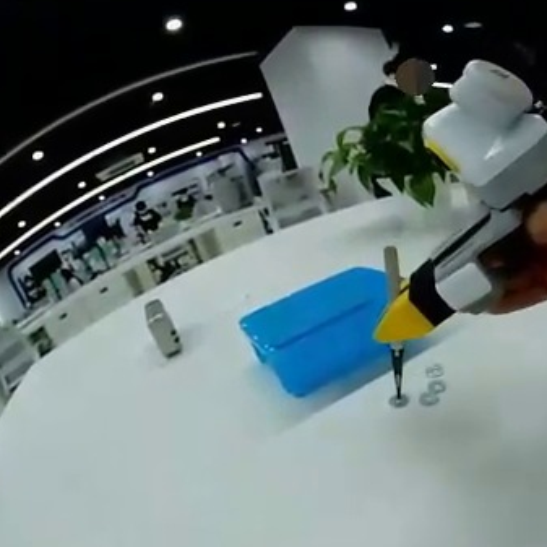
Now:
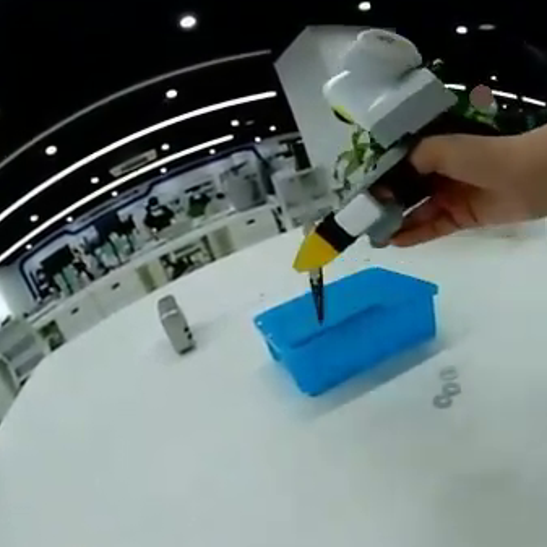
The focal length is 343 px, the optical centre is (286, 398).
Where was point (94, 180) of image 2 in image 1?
[82, 185]
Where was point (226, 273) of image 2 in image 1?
[213, 275]
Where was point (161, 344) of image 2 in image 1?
[149, 348]
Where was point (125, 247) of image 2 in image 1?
[113, 251]
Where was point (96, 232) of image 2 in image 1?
[84, 237]
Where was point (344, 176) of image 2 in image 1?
[330, 176]
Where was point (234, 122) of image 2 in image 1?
[220, 124]
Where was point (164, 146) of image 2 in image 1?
[151, 150]
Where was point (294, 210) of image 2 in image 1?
[281, 211]
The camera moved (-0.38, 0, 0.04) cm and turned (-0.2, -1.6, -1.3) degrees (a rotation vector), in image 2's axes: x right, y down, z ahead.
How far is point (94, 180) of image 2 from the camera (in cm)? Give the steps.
In image 1: (82, 185)
Lens distortion: too large to triangulate
Estimated depth ≈ 390.8 cm
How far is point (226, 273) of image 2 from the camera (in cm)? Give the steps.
In image 1: (213, 275)
Lens distortion: too large to triangulate
Estimated depth ≈ 83.9 cm
